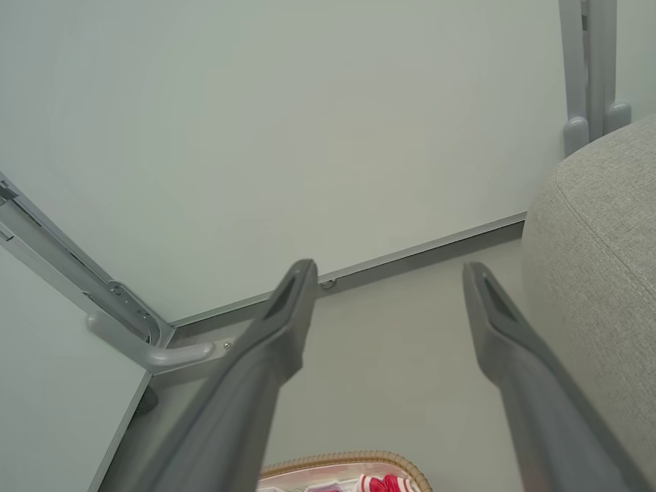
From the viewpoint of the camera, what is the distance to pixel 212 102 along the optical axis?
58.8cm

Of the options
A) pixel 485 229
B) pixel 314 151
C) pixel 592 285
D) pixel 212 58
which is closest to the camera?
pixel 592 285

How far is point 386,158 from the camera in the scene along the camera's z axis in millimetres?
621

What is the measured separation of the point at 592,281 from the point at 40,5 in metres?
0.733

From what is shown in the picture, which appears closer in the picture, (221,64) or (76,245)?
(221,64)

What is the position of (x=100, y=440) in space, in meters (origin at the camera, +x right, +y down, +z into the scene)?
(-0.394, 0.339, 0.683)

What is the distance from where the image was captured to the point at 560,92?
527 mm

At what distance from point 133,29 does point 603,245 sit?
62.7 cm

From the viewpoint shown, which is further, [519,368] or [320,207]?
[320,207]

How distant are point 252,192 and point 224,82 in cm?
19.0

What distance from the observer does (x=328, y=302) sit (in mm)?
849

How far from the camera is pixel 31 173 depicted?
69.2 centimetres

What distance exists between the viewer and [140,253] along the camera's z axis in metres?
0.794

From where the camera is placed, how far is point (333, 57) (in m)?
0.532

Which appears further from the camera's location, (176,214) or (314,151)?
(176,214)

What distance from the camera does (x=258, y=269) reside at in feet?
2.634

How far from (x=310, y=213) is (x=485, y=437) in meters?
0.465

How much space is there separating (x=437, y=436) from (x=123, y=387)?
0.597 meters

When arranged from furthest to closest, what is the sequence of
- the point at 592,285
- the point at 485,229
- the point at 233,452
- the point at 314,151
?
the point at 485,229
the point at 314,151
the point at 592,285
the point at 233,452

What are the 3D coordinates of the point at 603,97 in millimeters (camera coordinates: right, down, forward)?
(436, -237, 522)

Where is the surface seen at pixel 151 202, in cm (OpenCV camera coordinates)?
(-32.0, -8.0, 71.3)

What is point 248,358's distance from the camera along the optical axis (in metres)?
0.079

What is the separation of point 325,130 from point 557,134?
0.390 m
